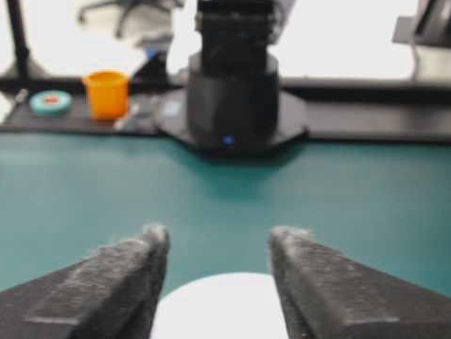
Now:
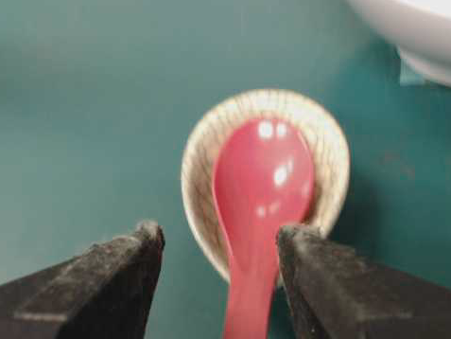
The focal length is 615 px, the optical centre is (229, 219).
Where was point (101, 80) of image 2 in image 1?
out of view
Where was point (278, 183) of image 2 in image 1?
out of view
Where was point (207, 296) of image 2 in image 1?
out of view
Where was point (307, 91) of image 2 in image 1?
out of view
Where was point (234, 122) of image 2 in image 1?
out of view
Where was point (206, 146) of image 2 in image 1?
out of view
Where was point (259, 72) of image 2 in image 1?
out of view
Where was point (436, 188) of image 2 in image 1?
out of view
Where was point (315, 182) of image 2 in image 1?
out of view
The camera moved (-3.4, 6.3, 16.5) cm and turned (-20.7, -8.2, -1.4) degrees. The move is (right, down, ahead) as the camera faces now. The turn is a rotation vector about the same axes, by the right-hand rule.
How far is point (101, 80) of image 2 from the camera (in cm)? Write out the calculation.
Match in image 1: out of view, so can't triangulate
Depth ≈ 30.0 cm
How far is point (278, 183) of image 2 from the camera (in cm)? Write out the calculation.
Match in image 1: out of view, so can't triangulate
Depth ≈ 23.3 cm
